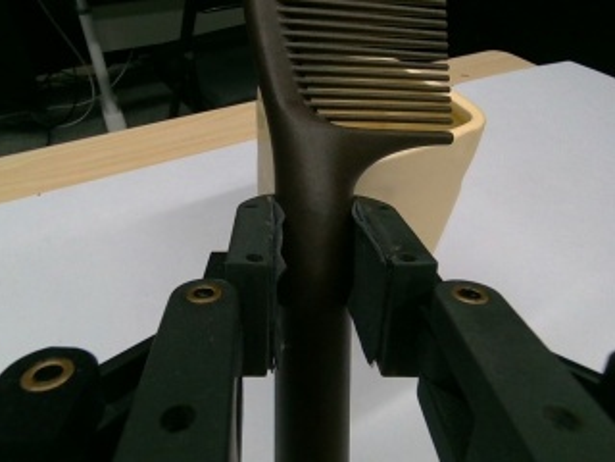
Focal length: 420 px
Query: Tell me if the comb near column 316, row 193 is nearer to the camera than 2 in.
(A) No
(B) Yes
Result: A
Query: What depth does the camera see pixel column 565, row 193 at?
(A) 13.0 in
(B) 4.7 in
(C) 7.8 in
(D) 21.7 in
Result: A
Query: In this picture, how far from the camera is the cup near column 416, row 181?
(A) 0.8 in
(B) 6.9 in
(C) 3.3 in
(D) 1.6 in
Result: B
Query: i need the depth for pixel column 548, row 101
(A) 31.8 in
(B) 17.4 in
Result: B
